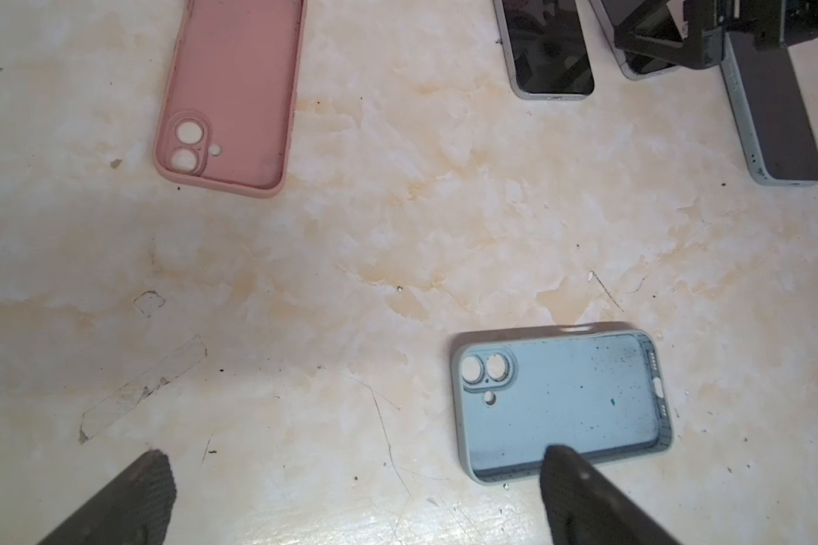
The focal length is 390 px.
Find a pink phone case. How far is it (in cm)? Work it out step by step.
Location: (236, 64)
Opposite edges: (172, 64), (295, 86)
Size in the image = sqrt((295 - 172)^2 + (86 - 64)^2) = 125 px
Physical size: about 7.5 cm
Depth = focal length * physical size / size in the image = 390 * 7.5 / 125 = 23.4 cm
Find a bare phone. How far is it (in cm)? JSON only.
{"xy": [764, 93], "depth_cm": 34.7}
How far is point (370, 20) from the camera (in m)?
0.28
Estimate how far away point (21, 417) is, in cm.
18.9
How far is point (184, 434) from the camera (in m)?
0.20
